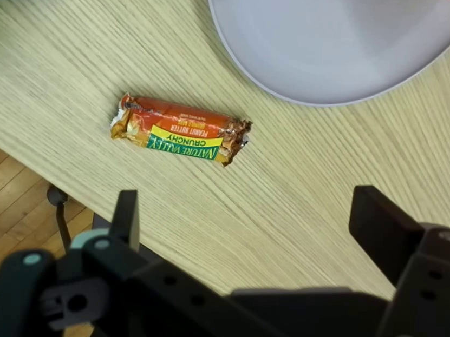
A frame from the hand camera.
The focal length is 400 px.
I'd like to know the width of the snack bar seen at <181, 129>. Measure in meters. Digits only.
0.042
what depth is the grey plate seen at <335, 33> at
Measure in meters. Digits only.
0.341
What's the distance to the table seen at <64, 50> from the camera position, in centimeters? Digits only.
31.1
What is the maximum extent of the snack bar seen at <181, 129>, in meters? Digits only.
0.118
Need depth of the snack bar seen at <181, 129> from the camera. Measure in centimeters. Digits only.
33.7
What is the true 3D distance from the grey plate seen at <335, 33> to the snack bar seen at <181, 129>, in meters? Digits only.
0.156
